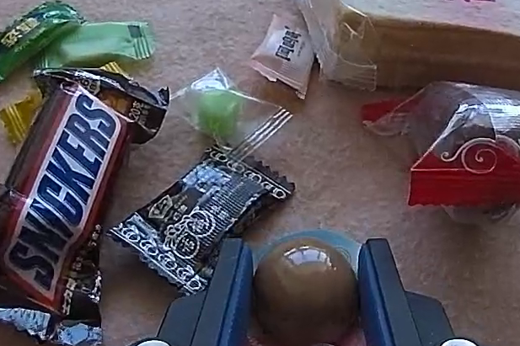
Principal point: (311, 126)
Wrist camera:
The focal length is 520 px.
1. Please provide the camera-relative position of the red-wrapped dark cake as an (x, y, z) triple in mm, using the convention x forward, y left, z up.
(117, -47, -7)
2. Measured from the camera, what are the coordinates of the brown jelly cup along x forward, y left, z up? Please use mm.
(111, 0, -37)
